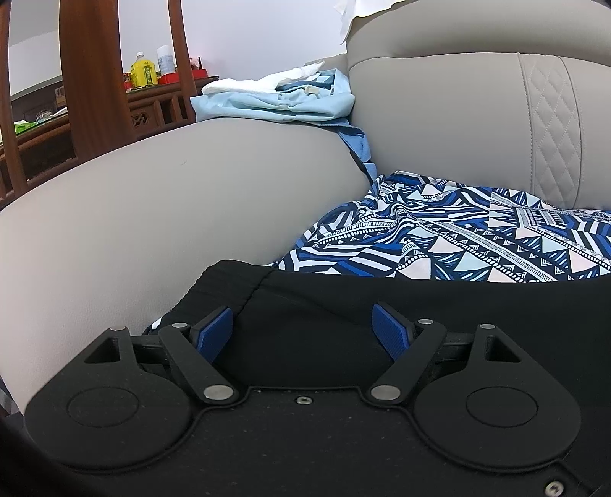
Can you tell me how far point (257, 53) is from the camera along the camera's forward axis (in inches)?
36.04

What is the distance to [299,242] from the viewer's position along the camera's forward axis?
0.322 metres

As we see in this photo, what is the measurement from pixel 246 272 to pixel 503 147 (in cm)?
39.6

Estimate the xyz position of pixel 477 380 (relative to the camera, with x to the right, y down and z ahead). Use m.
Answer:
(0.046, 0.037, 0.058)

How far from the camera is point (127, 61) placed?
3.213 feet

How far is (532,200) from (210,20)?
1351 millimetres

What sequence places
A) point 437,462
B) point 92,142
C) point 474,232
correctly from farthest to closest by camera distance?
point 92,142 > point 474,232 > point 437,462

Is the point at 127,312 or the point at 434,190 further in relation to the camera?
the point at 434,190

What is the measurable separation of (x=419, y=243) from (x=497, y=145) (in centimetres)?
25.3

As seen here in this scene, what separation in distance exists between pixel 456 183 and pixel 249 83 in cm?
46.2

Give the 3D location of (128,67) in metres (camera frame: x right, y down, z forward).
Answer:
(-0.828, -0.825, 0.980)

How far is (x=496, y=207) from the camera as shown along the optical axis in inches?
11.75

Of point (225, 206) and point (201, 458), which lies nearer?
point (201, 458)

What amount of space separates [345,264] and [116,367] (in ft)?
0.689

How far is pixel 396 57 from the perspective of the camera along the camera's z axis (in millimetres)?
433

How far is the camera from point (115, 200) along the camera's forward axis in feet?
0.774

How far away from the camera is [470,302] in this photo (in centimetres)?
13.9

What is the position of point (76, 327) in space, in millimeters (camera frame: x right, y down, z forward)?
(-179, 68, 164)

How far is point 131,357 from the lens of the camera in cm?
6.9

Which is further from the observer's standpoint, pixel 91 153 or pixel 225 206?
pixel 91 153

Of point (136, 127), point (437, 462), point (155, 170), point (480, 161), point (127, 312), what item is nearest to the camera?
point (437, 462)

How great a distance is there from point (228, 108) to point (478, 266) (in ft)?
1.489

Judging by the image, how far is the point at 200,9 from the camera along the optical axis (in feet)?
3.079
